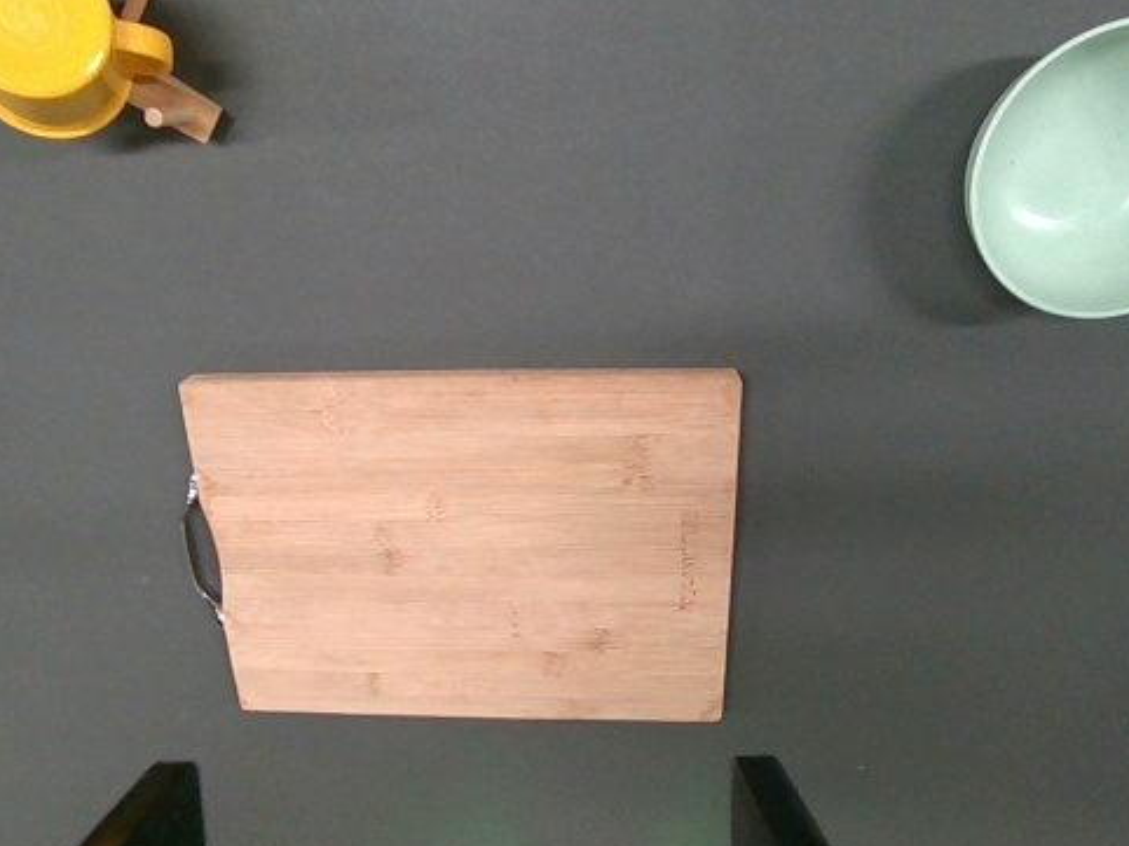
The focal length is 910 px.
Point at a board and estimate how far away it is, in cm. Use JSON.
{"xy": [455, 544], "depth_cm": 56.6}
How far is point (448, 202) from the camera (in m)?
0.500
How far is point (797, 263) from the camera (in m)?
0.498
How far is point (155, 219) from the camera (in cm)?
51.6
